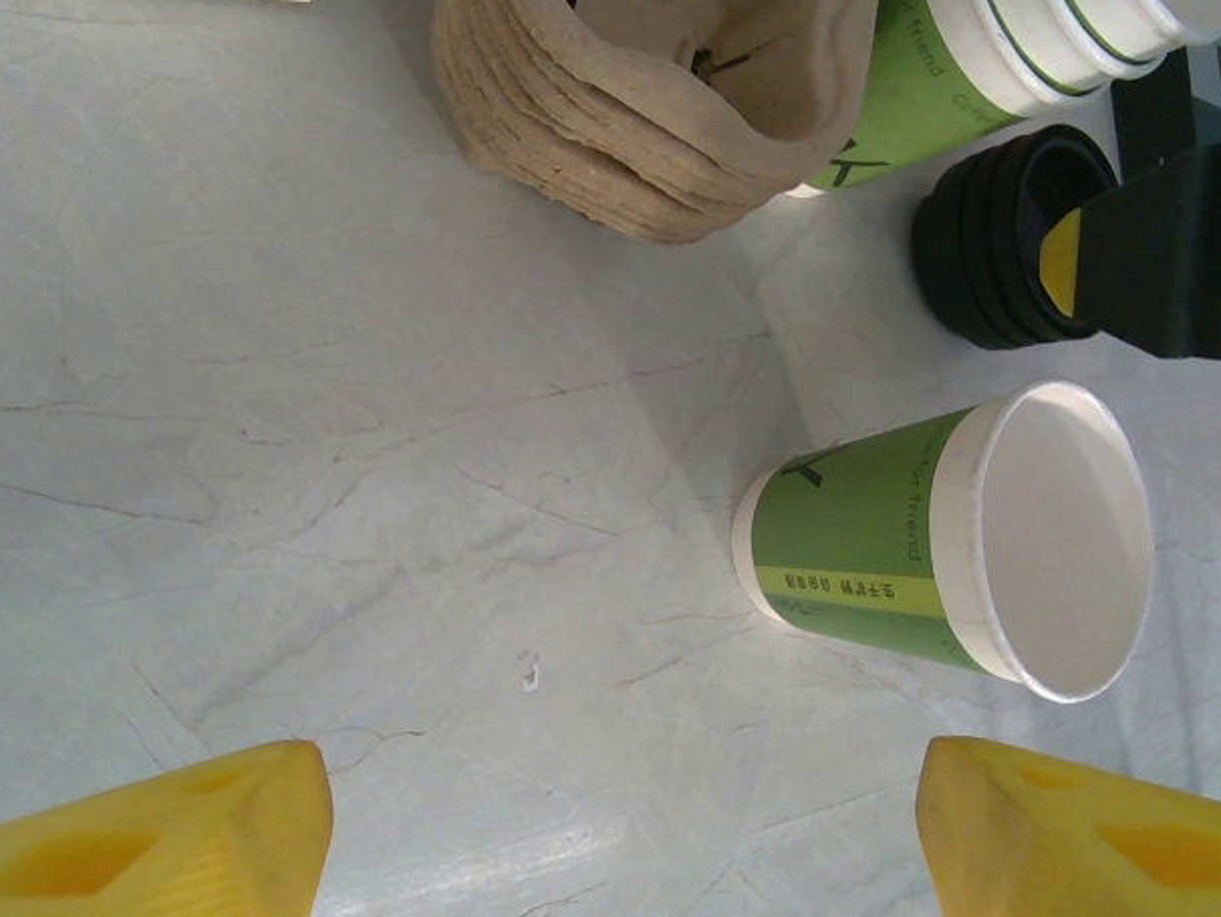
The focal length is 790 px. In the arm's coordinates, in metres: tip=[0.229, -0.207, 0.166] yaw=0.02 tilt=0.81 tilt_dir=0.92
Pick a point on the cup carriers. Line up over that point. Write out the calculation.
Cup carriers: at (647, 107)
Where the gripper would land: (319, 680)
Error right in the image ≈ 0.045 m
Error up in the image ≈ 0.133 m
Image right, in the arm's axes = (cos(yaw), sin(yaw)) = (cos(0.02), sin(0.02)) = (1.000, 0.020)
Image up, in the arm's axes = (-sin(yaw), cos(yaw)) = (-0.020, 1.000)
Move = error right × image right + error up × image up = 0.045 × (1.000, 0.020) + 0.133 × (-0.020, 1.000) = (0.042, 0.134) m
New position = tip + move = (0.229, -0.207) + (0.042, 0.134) = (0.271, -0.073) m
Length of the move = √(0.042² + 0.134²) = 0.140 m
Lined up before moving (within 0.02 m)? 0.140 ≥ 0.02, so no
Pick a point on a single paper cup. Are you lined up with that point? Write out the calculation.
Single paper cup: at (869, 543)
Where the gripper would land: (319, 680)
Error right in the image ≈ 0.134 m
Error up in the image ≈ 0.037 m
Image right, in the arm's axes = (cos(yaw), sin(yaw)) = (cos(0.02), sin(0.02)) = (1.000, 0.020)
Image up, in the arm's axes = (-sin(yaw), cos(yaw)) = (-0.020, 1.000)
Move = error right × image right + error up × image up = 0.134 × (1.000, 0.020) + 0.037 × (-0.020, 1.000) = (0.133, 0.040) m
New position = tip + move = (0.229, -0.207) + (0.133, 0.040) = (0.362, -0.167) m
Length of the move = √(0.133² + 0.040²) = 0.139 m
Lined up (within 0.02 m)? 0.139 ≥ 0.02, so no
